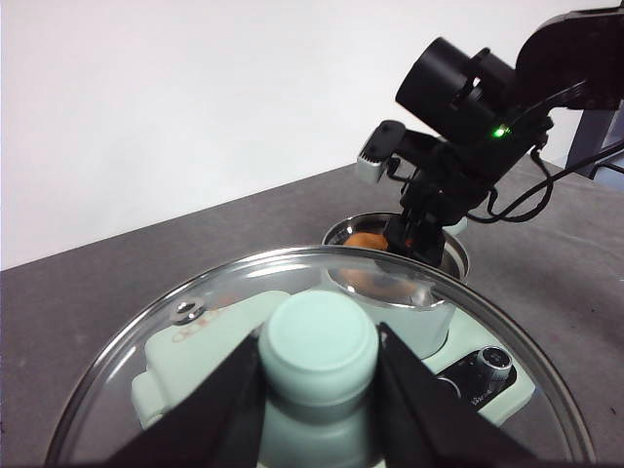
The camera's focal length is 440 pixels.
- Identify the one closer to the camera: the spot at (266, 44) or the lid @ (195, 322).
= lid @ (195, 322)
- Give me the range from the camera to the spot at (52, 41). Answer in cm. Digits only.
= 55
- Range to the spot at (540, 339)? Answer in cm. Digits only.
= 57
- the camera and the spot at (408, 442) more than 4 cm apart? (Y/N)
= Y
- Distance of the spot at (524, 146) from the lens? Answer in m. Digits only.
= 0.36
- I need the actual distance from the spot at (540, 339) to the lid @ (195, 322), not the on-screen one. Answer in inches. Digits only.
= 21
